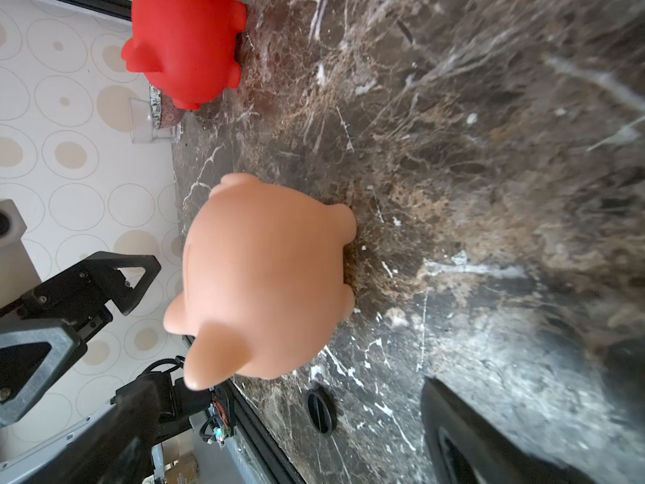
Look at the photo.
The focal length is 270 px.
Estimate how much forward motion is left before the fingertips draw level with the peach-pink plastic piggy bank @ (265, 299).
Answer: around 1.8 inches
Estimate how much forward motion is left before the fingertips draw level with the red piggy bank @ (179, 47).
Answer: around 9.7 inches
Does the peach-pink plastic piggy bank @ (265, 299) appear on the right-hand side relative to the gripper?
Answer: no
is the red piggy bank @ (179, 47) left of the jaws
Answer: yes
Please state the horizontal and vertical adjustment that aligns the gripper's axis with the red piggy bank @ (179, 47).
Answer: left 4.3 inches / up 5.0 inches
